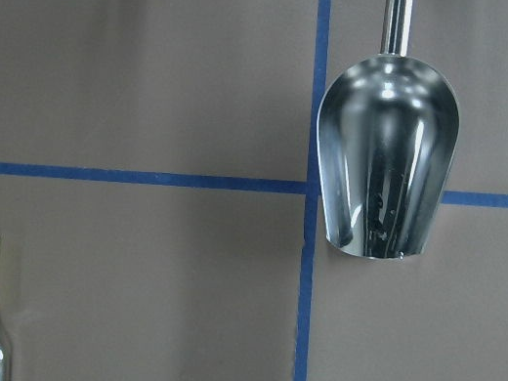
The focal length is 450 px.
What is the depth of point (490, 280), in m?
0.337
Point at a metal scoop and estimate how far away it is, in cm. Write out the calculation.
Location: (389, 119)
Endpoints: (325, 93), (453, 93)
Size in the image = 453 - 325 = 128 px
Physical size: about 8.6 cm
Distance = focal length * physical size / size in the image = 450 * 8.6 / 128 = 30.2 cm
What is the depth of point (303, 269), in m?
0.351
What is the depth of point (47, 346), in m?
0.367
